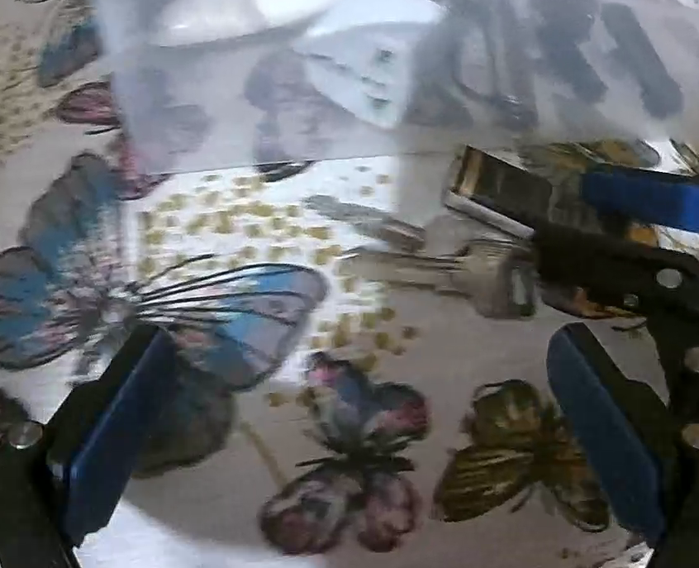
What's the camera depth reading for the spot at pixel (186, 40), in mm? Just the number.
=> 98
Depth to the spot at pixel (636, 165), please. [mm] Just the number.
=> 183
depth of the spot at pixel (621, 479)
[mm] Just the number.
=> 75
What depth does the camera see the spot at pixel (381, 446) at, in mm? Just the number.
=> 124
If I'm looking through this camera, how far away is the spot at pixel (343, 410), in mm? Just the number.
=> 127
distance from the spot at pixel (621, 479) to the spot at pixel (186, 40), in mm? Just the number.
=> 123
